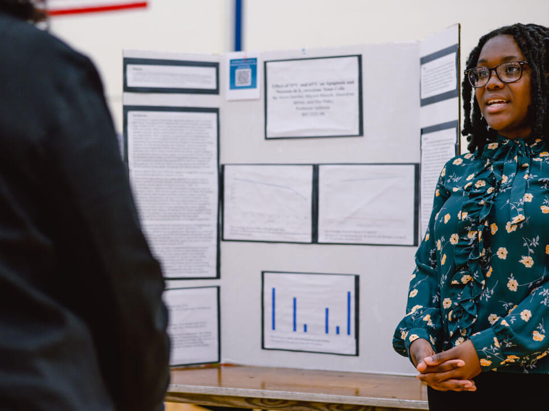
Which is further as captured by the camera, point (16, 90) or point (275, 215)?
point (275, 215)

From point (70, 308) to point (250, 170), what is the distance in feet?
5.78

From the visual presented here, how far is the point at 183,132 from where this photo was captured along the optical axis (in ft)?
7.84

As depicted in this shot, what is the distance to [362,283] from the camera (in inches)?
90.8

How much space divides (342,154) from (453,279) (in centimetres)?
102

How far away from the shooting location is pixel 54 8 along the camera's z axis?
3522mm

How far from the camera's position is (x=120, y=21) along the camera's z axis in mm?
3556

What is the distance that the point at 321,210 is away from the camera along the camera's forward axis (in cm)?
236

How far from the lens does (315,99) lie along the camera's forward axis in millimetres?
2367

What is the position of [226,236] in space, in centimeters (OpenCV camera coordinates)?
(-20, 12, 243)

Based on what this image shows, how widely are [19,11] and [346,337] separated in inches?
74.0

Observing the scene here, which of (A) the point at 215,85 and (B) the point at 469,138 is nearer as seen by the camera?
(B) the point at 469,138

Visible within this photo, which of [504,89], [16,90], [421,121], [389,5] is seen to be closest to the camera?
[16,90]

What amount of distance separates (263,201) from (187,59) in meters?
0.64

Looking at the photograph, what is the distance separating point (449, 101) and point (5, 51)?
1670mm

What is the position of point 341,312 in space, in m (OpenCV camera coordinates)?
(0.26, 0.41, 2.33)

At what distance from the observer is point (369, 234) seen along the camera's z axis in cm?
230

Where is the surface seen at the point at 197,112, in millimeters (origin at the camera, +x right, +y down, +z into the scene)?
(-307, -374, 2403)

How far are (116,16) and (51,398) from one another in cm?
331

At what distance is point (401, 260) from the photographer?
2267 millimetres

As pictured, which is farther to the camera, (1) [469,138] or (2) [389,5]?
(2) [389,5]

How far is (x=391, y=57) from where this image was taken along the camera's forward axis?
227 cm

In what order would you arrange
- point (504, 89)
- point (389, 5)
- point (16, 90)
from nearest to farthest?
point (16, 90), point (504, 89), point (389, 5)
